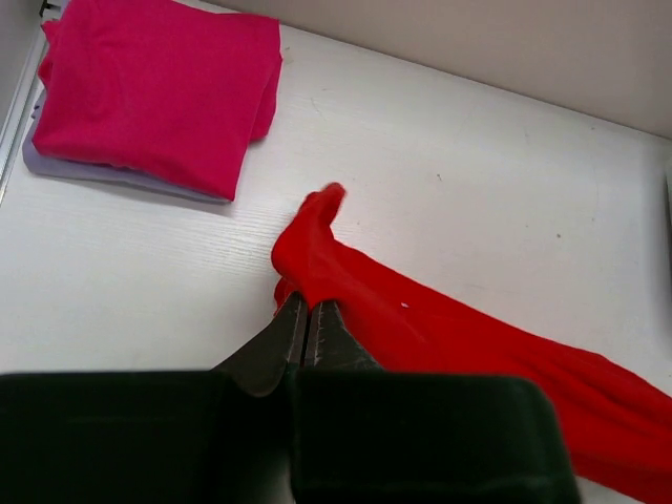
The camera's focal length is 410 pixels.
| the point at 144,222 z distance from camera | 46.5 cm. |
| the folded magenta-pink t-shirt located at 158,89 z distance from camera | 42.1 cm. |
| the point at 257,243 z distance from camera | 49.2 cm. |
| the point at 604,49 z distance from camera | 54.1 cm. |
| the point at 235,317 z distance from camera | 47.0 cm. |
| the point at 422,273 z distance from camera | 53.6 cm. |
